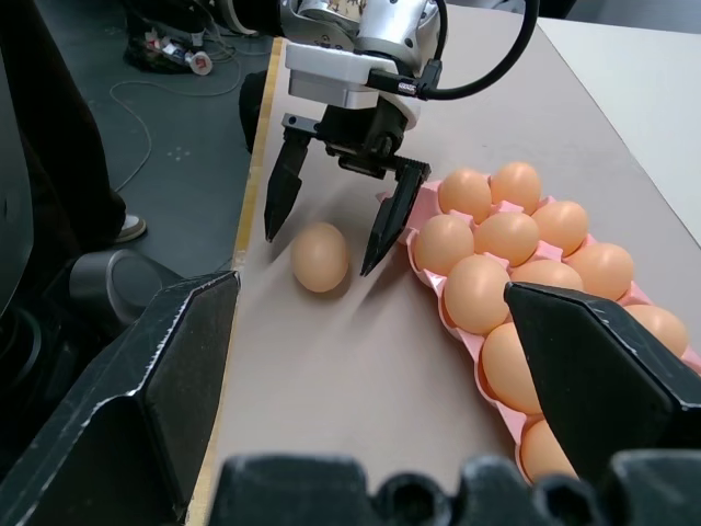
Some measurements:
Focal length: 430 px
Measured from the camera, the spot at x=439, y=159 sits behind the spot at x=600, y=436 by 0.34 m.
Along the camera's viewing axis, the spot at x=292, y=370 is 0.26 m out.
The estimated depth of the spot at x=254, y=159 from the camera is 0.37 m.
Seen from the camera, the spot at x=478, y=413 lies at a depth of 0.26 m.
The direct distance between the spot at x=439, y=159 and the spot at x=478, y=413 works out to 0.24 m.
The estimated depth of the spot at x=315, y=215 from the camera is 0.34 m.
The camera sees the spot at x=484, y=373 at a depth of 0.24 m.
